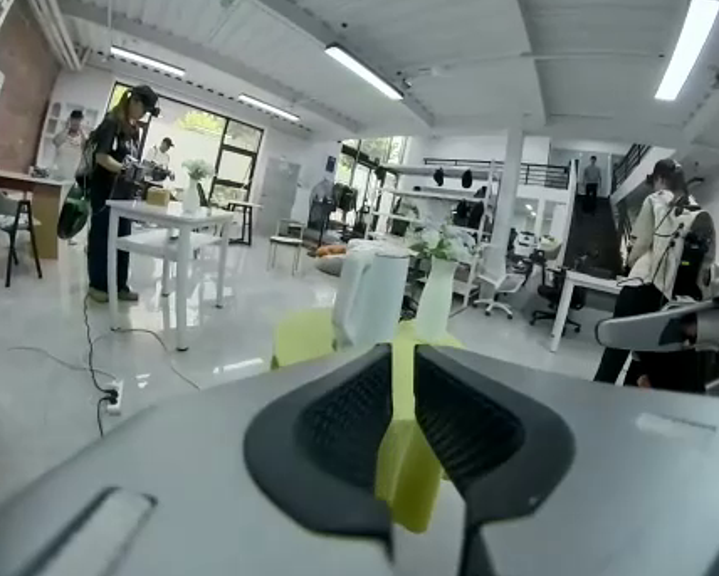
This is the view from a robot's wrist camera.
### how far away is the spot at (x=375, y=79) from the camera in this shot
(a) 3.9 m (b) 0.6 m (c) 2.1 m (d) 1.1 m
(c) 2.1 m

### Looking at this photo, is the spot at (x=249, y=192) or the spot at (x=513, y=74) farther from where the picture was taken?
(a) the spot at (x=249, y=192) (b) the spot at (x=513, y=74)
(a) the spot at (x=249, y=192)

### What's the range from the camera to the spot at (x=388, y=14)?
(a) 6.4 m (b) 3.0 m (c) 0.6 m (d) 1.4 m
(d) 1.4 m

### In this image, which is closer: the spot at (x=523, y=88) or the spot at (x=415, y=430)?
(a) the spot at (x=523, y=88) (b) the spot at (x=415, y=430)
(b) the spot at (x=415, y=430)

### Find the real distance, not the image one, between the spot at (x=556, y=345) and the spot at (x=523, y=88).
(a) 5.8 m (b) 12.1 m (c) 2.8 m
(c) 2.8 m

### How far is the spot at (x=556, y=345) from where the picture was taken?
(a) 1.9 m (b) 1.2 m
(a) 1.9 m

